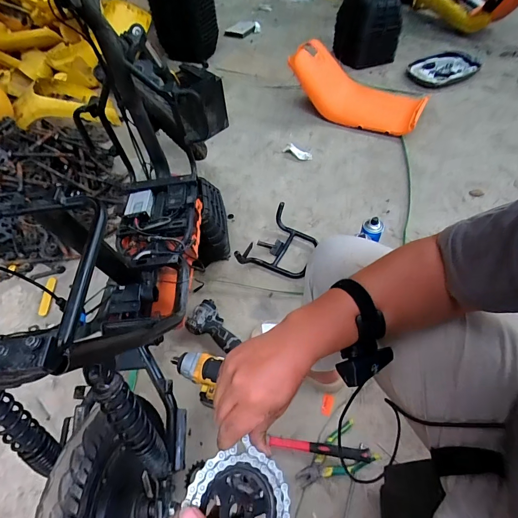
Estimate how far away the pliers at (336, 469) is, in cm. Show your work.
Edges: (302, 488), (360, 443)
Real size across the view ≈ 17.5 cm
Apparent size = √((360 - 302)² + (488 - 443)²) = 73 px
Focal length ≈ 330 px
Distance from the camera = focal length · real size / apparent size = 330 · 17.5 / 73 = 79.1 cm
